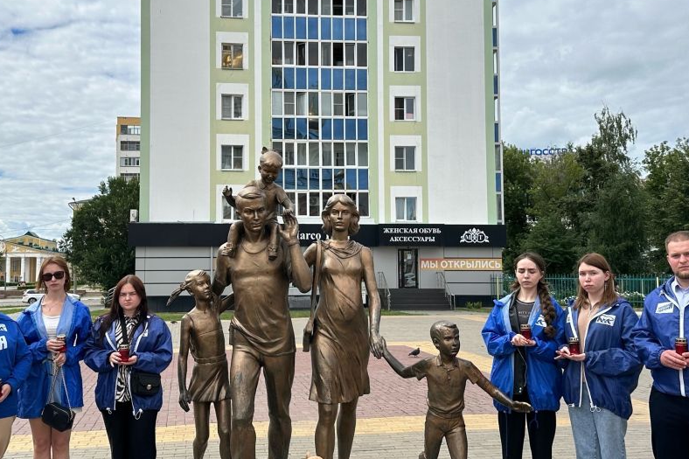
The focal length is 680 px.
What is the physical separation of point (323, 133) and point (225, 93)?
17.3ft

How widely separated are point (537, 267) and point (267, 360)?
2.09 m

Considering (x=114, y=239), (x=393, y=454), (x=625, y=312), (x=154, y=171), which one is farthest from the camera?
(x=114, y=239)

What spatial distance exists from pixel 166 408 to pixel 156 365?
17.3ft

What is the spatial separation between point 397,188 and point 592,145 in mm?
22083

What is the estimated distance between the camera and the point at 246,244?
5.25m

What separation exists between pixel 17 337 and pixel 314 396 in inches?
87.0

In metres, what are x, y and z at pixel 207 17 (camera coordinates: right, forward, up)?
(-6.70, 32.96, 10.35)

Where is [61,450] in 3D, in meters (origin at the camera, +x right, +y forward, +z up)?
(-2.10, 4.94, -1.64)

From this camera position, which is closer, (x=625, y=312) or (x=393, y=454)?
(x=625, y=312)

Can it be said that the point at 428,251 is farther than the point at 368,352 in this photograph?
Yes

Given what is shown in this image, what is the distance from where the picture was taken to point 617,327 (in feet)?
15.7

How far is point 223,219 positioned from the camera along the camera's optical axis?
32629 mm

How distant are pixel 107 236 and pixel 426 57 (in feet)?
84.3

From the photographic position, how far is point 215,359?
17.7ft

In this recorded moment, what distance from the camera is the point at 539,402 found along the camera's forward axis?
488 cm

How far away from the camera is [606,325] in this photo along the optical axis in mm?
4792

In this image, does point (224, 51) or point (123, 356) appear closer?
point (123, 356)

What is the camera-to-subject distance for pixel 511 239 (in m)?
59.0

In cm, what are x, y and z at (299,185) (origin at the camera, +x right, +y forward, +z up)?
(-230, 3441, 221)

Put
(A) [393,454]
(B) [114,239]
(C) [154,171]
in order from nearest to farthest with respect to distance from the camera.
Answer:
(A) [393,454]
(C) [154,171]
(B) [114,239]

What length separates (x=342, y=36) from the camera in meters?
34.7

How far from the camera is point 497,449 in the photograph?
738 centimetres
